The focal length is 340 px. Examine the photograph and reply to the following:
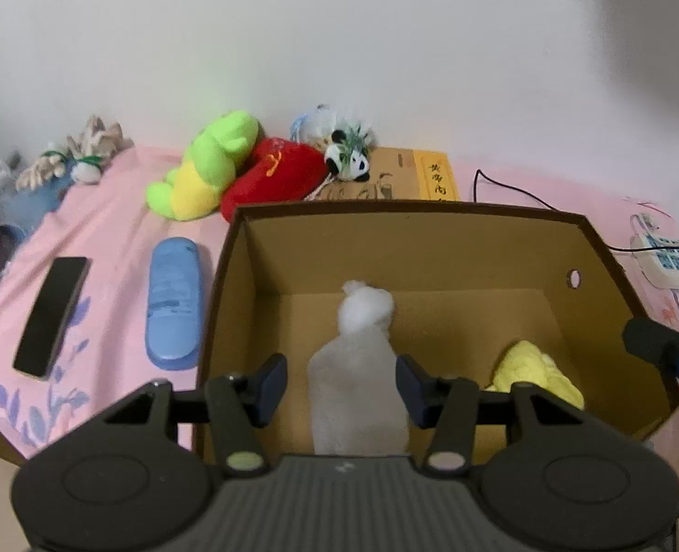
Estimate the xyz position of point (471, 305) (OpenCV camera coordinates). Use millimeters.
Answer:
(132, 30, 326)

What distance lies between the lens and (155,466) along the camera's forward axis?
0.053m

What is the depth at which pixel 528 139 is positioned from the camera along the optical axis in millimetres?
451

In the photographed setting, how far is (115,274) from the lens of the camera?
33.5 cm

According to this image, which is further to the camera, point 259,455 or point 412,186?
point 412,186

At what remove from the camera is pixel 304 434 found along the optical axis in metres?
0.245

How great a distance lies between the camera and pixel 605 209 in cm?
45.2

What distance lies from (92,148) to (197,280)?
37.0cm

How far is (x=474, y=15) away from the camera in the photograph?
0.322m

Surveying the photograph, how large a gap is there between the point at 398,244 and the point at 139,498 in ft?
0.856

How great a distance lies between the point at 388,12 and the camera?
337mm

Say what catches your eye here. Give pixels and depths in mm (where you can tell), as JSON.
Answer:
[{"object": "blue case", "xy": [173, 303], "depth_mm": 290}, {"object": "red plush", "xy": [277, 174], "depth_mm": 381}, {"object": "open cardboard box", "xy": [429, 247], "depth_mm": 286}, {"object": "small panda", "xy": [348, 157], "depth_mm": 413}, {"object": "power strip", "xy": [664, 257]}, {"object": "green plush", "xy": [208, 164], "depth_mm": 348}]

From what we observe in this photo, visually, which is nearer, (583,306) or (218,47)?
(583,306)

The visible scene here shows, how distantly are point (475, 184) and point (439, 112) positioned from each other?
11.8 centimetres

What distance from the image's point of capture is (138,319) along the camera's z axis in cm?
30.7

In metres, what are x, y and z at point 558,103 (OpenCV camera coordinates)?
(0.331, -0.262, 0.393)

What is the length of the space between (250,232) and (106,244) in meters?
0.253

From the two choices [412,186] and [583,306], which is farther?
[412,186]
